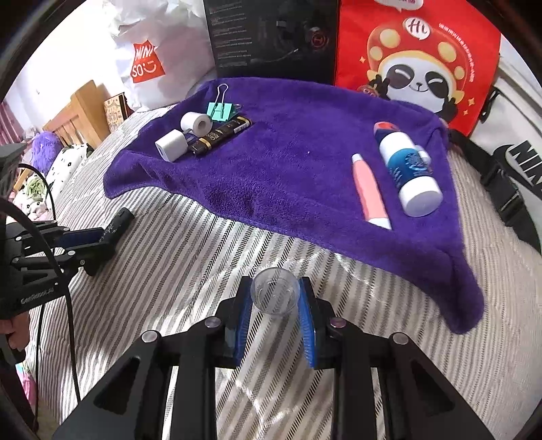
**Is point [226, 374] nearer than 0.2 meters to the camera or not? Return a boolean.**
True

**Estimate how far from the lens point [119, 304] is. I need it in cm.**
Approximately 13.0 centimeters

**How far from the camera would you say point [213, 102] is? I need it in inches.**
Approximately 10.3 inches

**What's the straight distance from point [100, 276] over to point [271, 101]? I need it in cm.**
Approximately 30.1 centimeters

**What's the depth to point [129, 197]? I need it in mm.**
Approximately 195 millimeters

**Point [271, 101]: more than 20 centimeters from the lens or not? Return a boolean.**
True

